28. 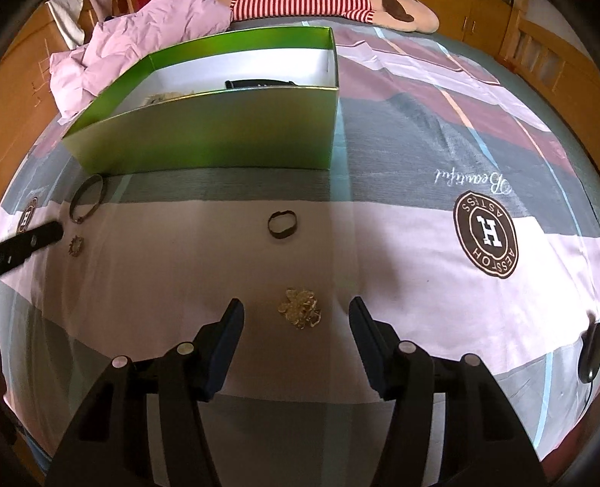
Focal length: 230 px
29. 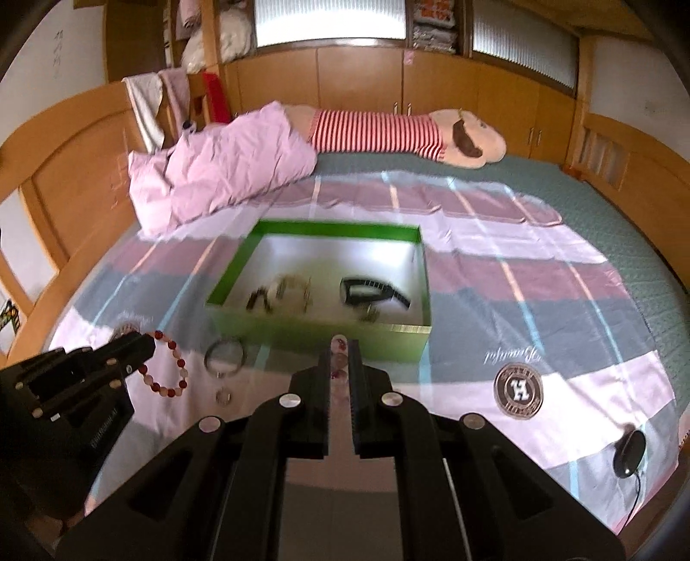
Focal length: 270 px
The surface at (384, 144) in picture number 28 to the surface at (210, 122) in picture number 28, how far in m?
0.151 metres
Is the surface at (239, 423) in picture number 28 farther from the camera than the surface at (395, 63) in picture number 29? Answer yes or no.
No
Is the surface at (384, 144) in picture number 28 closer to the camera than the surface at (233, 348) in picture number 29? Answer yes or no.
Yes
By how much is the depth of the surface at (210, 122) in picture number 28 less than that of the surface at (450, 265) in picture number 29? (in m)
0.304 metres
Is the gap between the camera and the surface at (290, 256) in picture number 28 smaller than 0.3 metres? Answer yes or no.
Yes
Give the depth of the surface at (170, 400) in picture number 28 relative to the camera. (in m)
0.048 metres
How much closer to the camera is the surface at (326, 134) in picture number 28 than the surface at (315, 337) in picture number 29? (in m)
0.162 metres
